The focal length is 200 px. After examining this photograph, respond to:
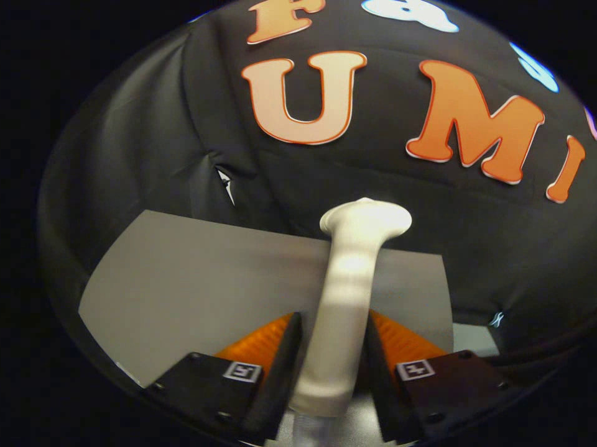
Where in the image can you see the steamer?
(344, 310)

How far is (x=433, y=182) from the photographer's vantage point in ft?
1.33

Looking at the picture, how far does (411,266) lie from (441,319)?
0.220 ft

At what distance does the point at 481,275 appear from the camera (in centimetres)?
37.4

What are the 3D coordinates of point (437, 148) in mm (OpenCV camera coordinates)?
(307, -203, 344)

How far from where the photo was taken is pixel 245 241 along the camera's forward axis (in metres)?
0.21

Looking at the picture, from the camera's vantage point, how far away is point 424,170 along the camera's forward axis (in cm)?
40.1

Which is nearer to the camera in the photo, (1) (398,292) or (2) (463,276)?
(1) (398,292)

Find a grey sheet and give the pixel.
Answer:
(198, 279)

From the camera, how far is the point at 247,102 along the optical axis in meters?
0.47

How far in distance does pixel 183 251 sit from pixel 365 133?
1.526 feet

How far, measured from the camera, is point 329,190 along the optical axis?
0.57 metres

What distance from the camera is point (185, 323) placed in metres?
0.14

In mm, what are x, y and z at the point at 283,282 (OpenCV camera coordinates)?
(-14, 59, 169)

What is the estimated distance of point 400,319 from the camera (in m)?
0.12

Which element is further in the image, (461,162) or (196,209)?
(196,209)

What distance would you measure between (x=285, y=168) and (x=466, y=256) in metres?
0.62

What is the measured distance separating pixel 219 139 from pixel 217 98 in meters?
0.18

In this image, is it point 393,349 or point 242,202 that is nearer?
point 393,349
